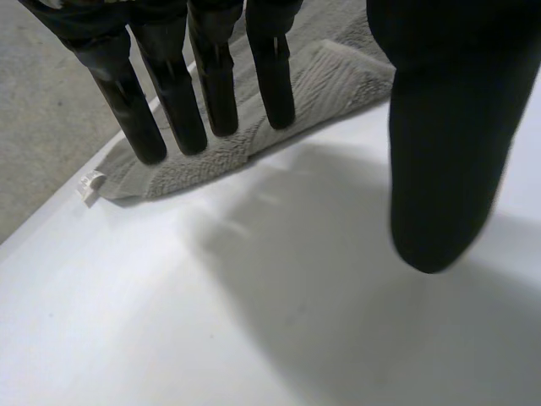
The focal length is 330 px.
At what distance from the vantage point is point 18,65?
532 millimetres

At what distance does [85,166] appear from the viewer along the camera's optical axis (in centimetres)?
59.9

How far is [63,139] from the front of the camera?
0.579 metres

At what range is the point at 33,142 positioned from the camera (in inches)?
22.05

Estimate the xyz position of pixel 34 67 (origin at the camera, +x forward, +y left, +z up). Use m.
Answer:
(0.541, 0.390, 0.228)

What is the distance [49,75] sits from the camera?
0.553 metres

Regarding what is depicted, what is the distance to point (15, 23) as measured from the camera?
20.53 inches

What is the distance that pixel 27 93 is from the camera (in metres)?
0.544

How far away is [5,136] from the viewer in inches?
21.32

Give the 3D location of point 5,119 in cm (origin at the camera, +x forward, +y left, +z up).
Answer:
(53.7, 43.4, 14.1)

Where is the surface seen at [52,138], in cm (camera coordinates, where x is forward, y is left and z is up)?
(57.2, 38.0, 11.7)

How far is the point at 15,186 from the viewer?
22.03 inches

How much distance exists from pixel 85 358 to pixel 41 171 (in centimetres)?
43.5
